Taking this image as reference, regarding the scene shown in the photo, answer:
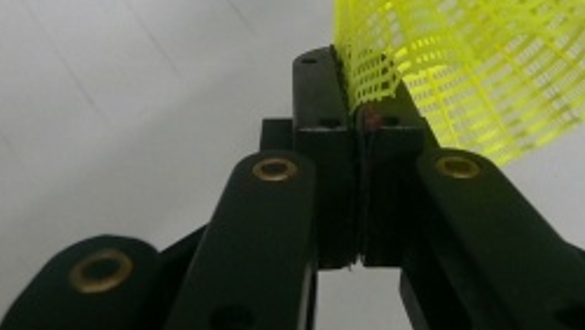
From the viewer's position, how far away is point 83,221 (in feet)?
0.563

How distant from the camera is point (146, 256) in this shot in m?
0.066

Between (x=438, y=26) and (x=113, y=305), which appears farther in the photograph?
(x=438, y=26)

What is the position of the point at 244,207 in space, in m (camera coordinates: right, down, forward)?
(-0.007, 0.006, 0.072)

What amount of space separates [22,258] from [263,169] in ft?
0.405

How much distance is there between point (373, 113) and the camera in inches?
3.57

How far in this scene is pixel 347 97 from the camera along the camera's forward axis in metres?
0.101

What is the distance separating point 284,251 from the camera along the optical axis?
6.4 centimetres

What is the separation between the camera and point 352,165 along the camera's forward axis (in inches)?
3.51

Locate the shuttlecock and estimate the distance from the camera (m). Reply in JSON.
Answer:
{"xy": [469, 40], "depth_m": 0.095}

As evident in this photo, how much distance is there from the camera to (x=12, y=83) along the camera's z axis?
0.178 metres

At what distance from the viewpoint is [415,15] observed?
9.4cm

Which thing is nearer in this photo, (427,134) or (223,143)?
(427,134)

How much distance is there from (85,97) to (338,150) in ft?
0.401

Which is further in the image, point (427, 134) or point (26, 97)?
point (26, 97)

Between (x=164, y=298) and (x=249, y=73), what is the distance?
0.407 ft

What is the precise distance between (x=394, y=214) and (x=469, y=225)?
2.3cm

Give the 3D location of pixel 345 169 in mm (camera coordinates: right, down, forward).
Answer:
(9, 1, 88)
